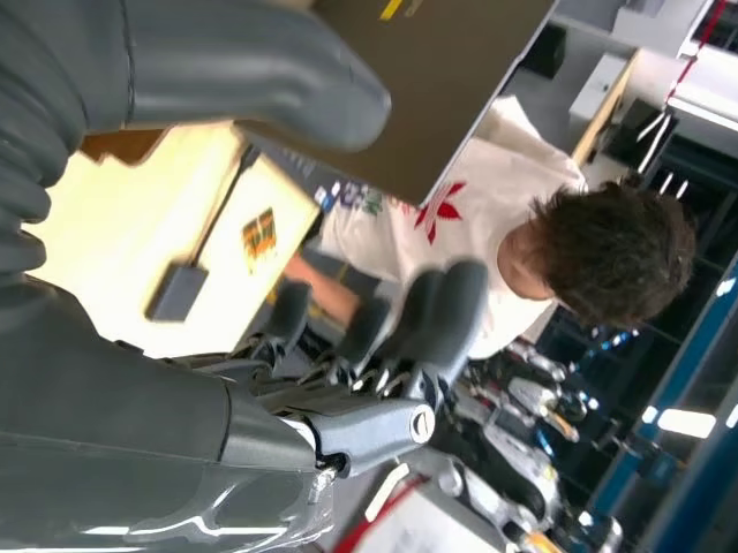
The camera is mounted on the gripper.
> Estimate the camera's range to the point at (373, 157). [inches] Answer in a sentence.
In camera coordinates, the point at (373, 157) has a depth of 15.0 in.
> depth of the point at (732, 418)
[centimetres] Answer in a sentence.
The estimated depth of the point at (732, 418) from the camera is 349.9 cm.
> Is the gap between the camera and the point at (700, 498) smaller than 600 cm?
yes
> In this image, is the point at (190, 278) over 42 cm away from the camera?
yes
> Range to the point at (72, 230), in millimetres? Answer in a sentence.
The distance between the lens and the point at (72, 230) is 451 mm.
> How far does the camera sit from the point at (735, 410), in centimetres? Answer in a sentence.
The z-distance from the camera to the point at (735, 410) is 349.2 cm.
